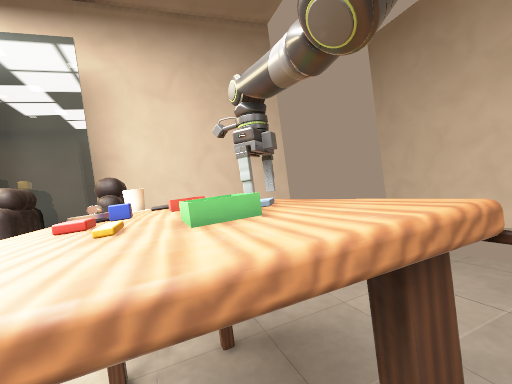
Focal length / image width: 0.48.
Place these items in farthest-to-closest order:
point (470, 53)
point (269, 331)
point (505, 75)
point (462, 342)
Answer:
point (470, 53) → point (505, 75) → point (269, 331) → point (462, 342)

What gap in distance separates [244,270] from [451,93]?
4.229 metres

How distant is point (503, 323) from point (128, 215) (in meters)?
1.830

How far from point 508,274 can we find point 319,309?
1.400 m

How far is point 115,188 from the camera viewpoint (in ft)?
6.813

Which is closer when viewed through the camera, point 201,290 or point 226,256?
point 201,290

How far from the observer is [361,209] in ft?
1.014

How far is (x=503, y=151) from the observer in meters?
2.877

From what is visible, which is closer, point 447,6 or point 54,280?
point 54,280

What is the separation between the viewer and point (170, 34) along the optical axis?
309.5 centimetres

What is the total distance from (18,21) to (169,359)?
11.342 feet

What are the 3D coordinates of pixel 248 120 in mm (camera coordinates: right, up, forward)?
(-15, 146, 518)

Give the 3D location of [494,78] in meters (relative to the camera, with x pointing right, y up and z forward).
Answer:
(2.686, 1.278, 2.865)

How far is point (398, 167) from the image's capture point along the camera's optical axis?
4.124 metres

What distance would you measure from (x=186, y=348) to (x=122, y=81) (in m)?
2.816

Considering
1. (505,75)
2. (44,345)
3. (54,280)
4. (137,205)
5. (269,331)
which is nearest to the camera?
(44,345)

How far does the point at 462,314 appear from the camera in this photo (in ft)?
4.665

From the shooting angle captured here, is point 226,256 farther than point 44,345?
Yes

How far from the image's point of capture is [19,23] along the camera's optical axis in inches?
100.81

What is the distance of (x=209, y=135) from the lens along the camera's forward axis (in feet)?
10.621

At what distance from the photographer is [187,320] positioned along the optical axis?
0.143 meters

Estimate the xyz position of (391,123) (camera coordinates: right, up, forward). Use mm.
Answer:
(2203, 1114, 4136)

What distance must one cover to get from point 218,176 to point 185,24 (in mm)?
1928
